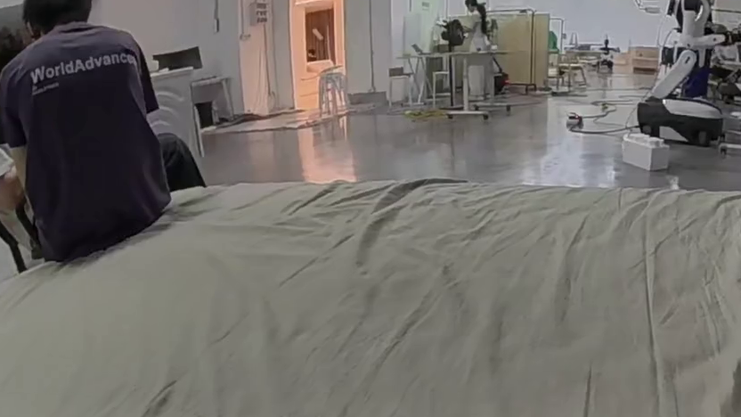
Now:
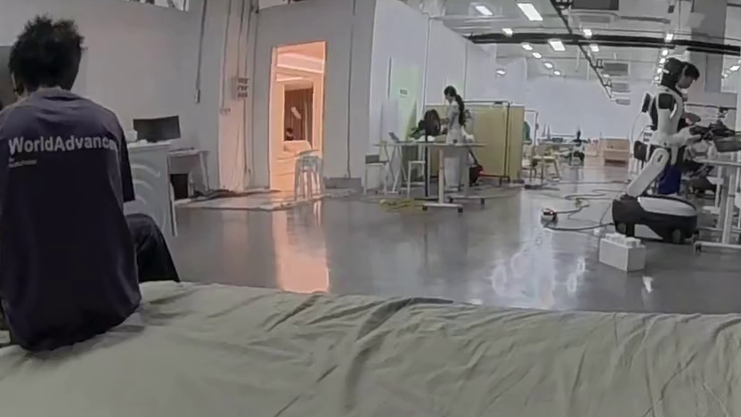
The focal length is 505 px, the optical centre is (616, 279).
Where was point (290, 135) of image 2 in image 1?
[313, 56]
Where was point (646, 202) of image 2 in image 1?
[671, 104]
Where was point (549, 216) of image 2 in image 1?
[575, 119]
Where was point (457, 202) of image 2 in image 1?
[482, 110]
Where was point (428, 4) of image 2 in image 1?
out of view
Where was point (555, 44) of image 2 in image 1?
out of view
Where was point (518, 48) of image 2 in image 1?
out of view
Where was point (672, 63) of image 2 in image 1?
out of view
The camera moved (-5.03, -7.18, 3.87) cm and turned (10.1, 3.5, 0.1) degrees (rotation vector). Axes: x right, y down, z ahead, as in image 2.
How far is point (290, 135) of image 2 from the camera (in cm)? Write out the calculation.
In image 1: (313, 56)
Lens distortion: too large to triangulate
Depth by eye ≈ 630.4 cm
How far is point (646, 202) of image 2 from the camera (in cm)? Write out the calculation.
In image 1: (671, 104)
Lens distortion: small
Without the rotation = (671, 104) rotated by (-10.1, -3.5, -0.1) degrees = (638, 199)
Parallax in x = 638 - 646 = -8 px, too small to triangulate
Depth by eye ≈ 413.2 cm
